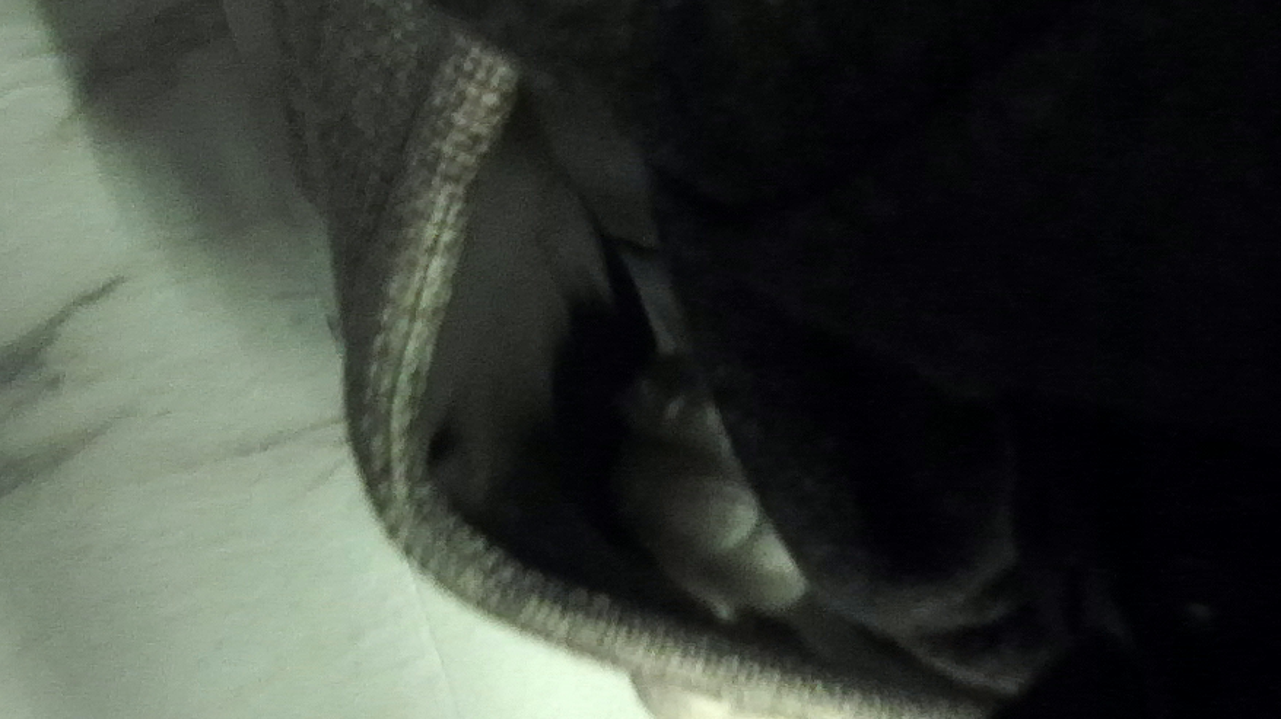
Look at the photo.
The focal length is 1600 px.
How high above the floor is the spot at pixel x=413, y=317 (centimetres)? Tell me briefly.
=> Relative to the floor, the height of the spot at pixel x=413, y=317 is 11.2 centimetres.
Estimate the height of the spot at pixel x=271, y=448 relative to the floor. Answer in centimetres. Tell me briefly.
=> The spot at pixel x=271, y=448 is 0.0 centimetres above the floor.
